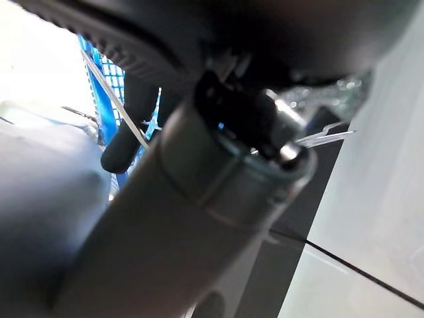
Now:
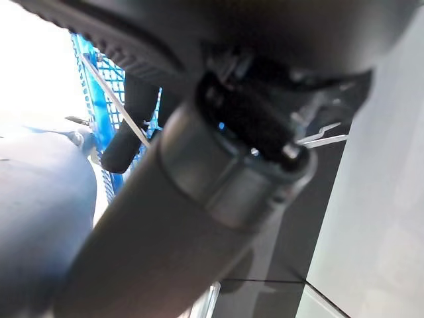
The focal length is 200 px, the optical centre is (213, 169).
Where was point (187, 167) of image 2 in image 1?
moved
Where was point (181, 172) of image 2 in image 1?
moved
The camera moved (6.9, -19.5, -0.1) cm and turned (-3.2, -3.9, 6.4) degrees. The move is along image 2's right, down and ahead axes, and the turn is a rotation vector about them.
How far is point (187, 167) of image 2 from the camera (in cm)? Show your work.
Match in image 1: it moved, so can't triangulate
Depth by eye ≈ 4.9 cm
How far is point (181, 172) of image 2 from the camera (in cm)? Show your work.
Match in image 1: it moved, so can't triangulate
Depth by eye ≈ 4.9 cm
